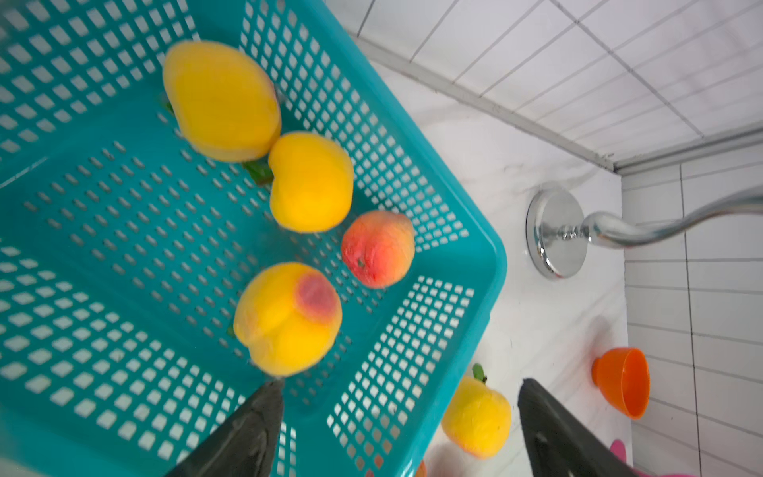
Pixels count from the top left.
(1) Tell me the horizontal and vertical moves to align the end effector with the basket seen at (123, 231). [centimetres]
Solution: I'd say 20.6cm left and 0.2cm up.
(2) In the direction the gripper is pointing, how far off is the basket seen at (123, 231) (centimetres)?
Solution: Close to 12.2cm.
